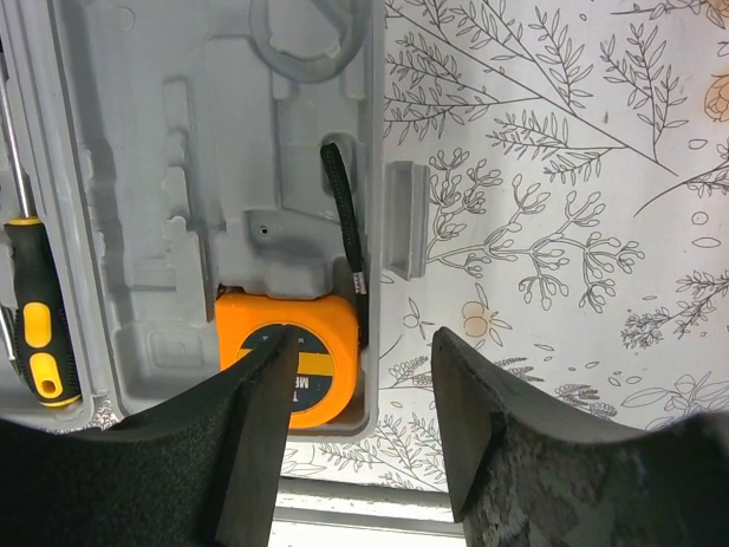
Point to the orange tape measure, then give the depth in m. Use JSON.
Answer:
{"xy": [323, 347], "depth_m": 0.187}

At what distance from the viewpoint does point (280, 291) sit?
189mm

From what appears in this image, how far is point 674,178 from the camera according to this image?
0.187m

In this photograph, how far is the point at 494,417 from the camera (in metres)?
0.078

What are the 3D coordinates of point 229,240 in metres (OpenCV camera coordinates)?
(-0.055, -0.014, 0.190)

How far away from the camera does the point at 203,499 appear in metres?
0.066

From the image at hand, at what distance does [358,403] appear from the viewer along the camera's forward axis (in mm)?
208

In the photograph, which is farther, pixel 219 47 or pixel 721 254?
pixel 721 254

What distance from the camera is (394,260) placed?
204 mm

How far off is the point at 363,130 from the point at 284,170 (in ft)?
0.116

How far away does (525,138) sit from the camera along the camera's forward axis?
0.613 ft

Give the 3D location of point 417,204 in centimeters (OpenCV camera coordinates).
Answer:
(2.2, -2.9, 19.7)

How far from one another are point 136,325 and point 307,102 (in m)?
0.128

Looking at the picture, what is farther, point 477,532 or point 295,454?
point 295,454

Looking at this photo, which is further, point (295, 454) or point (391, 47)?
point (295, 454)

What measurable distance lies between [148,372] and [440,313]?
142 mm

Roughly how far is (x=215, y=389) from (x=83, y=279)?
0.467ft

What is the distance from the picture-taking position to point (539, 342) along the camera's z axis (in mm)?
210
